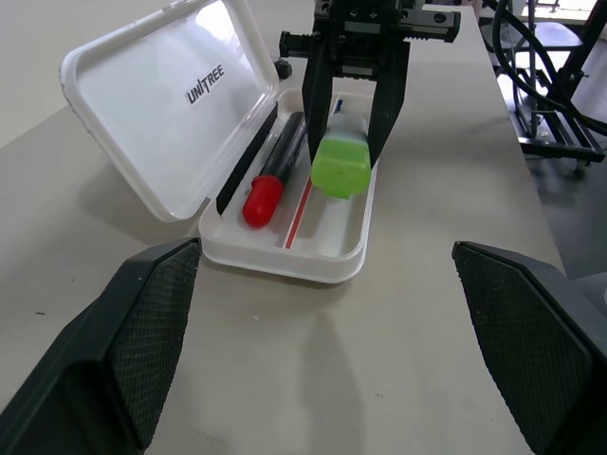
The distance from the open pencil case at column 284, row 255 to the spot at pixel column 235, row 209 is 5.5 cm.
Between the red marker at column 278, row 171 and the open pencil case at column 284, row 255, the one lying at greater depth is the red marker.
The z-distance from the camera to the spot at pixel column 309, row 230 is 20.8 cm.
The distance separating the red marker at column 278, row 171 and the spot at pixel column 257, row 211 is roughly 3.7 cm.
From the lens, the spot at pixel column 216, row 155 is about 21.6 cm away.
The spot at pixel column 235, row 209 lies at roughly 21.3 cm from the camera.
